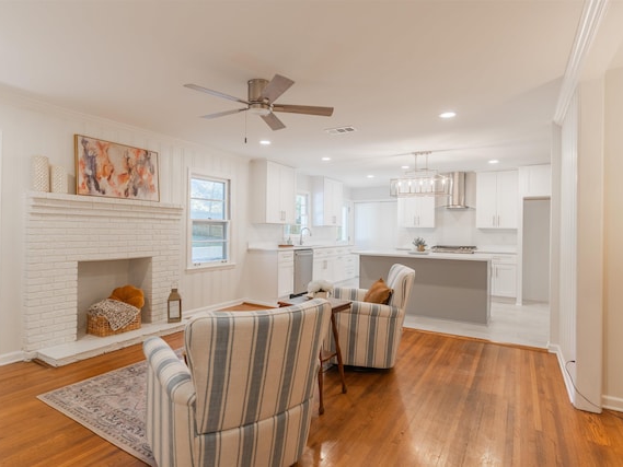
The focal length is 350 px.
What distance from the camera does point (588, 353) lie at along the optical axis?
2.59m

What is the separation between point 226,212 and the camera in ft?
19.2

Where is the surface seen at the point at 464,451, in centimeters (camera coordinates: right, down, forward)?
(91, 130, 211)

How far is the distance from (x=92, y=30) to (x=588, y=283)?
12.4 ft

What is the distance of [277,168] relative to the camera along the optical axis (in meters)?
6.38

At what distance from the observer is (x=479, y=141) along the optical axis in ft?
15.9

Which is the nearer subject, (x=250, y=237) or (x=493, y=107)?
(x=493, y=107)

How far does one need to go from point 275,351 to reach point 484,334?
3.83 m

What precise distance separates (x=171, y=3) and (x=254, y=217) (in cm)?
439

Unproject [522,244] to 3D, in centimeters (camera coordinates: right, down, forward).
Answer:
(392, 20, 660)

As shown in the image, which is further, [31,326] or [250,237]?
[250,237]

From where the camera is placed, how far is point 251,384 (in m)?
1.59

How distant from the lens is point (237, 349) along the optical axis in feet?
4.93

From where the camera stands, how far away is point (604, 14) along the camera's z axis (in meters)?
1.91

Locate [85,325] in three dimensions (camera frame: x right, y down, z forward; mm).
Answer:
(-2660, 1085, 4166)

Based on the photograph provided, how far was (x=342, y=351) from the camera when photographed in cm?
324

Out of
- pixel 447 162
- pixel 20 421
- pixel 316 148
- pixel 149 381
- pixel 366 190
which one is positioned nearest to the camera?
pixel 149 381

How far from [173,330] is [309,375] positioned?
312 centimetres

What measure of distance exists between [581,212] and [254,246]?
15.8ft

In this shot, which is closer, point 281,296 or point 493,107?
point 493,107

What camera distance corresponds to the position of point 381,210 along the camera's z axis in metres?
9.41

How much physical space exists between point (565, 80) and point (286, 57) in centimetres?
224

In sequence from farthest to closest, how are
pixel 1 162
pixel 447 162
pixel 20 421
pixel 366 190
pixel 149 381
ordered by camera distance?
1. pixel 366 190
2. pixel 447 162
3. pixel 1 162
4. pixel 20 421
5. pixel 149 381
